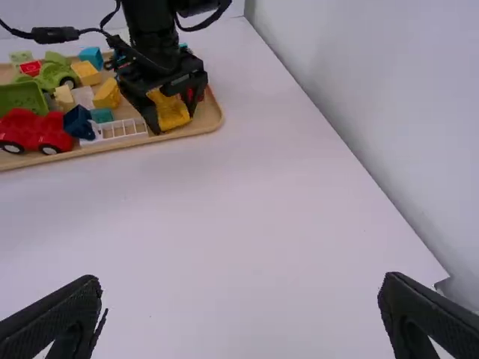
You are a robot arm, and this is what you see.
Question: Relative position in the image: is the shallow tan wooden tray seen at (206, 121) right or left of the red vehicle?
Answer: right

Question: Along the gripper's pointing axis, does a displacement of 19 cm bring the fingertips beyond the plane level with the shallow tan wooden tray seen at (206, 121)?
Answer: no

